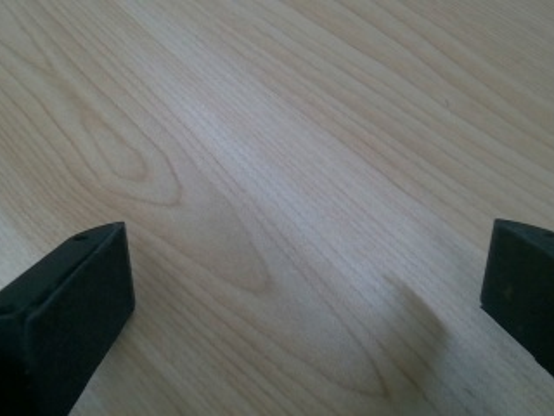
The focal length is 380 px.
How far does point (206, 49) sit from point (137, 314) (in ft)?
0.331

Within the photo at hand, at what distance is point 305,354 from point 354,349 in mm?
14

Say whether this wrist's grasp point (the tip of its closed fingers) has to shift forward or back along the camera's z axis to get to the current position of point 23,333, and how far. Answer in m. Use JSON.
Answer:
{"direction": "back", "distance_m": 0.061}

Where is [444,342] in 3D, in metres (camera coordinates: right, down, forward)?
(0.048, 0.038, 0.107)

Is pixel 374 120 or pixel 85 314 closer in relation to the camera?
pixel 85 314

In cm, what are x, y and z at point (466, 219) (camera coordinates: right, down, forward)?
(6.4, 0.4, 12.7)

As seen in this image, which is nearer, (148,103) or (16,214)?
(16,214)

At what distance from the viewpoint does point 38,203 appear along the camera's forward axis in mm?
107

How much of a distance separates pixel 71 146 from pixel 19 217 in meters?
0.027

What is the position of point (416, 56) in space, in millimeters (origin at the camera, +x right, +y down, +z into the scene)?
(60, -65, 161)

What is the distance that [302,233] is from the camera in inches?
4.56

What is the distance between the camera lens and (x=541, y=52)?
17.5cm

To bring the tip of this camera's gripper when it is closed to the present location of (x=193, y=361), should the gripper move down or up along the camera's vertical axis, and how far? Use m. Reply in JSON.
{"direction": "down", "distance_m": 0.033}

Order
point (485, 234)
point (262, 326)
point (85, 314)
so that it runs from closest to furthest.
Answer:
point (85, 314) → point (262, 326) → point (485, 234)

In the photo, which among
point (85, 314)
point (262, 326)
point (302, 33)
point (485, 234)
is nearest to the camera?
point (85, 314)

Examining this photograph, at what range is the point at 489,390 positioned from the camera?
0.338ft

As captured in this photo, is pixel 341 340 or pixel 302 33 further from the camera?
pixel 302 33

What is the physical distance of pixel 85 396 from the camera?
0.291 feet

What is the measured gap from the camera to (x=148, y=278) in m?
0.103

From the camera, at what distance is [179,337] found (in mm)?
97

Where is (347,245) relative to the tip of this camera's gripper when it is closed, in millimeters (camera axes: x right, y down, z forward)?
(14, 5, 4)

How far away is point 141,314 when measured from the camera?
9.8 centimetres

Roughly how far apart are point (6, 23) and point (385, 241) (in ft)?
0.510

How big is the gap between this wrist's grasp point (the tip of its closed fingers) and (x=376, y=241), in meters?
0.025

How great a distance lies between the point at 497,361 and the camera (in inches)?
4.22

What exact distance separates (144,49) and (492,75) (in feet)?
0.475
